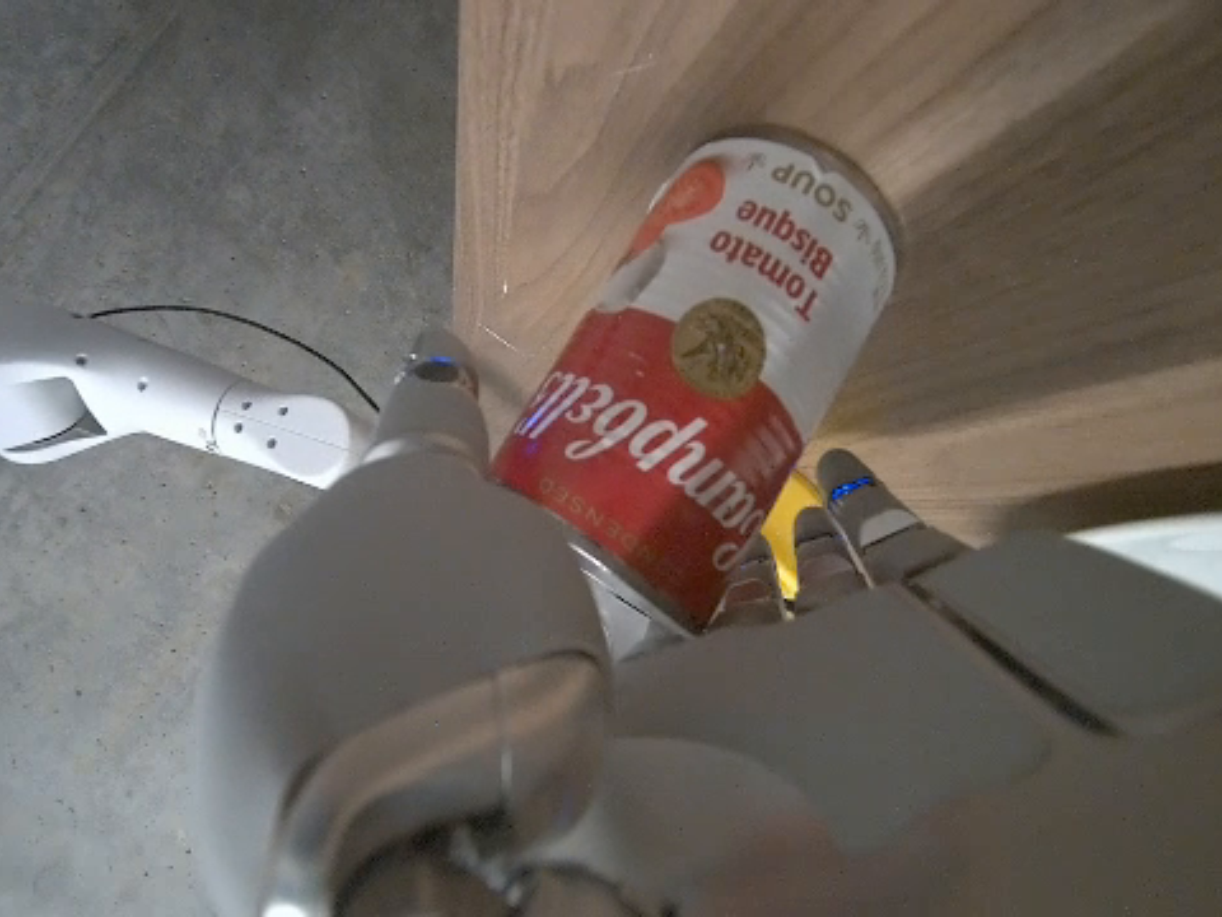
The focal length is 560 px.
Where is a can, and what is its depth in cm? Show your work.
Location: (683, 396)
Endpoints: (599, 304), (816, 426)
Apparent size = √((816 − 599)² + (426 − 304)²) = 249 px
Real size ≈ 5.4 cm
Depth = focal length × real size / apparent size = 560 × 5.4 / 249 = 12.1 cm
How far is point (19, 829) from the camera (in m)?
0.816
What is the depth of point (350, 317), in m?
0.972
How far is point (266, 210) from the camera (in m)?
0.942
